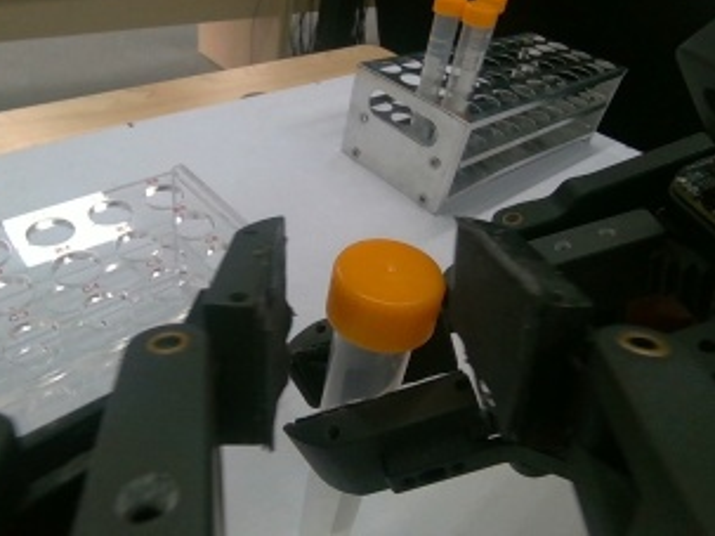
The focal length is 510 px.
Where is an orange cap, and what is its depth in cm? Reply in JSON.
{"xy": [385, 289], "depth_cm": 9.3}
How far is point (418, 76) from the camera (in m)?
0.370
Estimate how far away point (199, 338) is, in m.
0.072
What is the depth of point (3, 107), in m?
1.728
